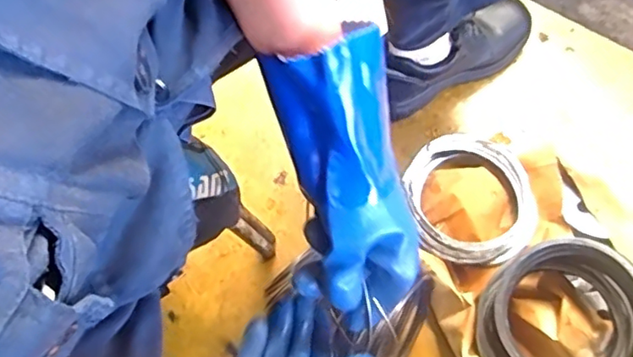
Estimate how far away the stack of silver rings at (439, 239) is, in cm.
76.1
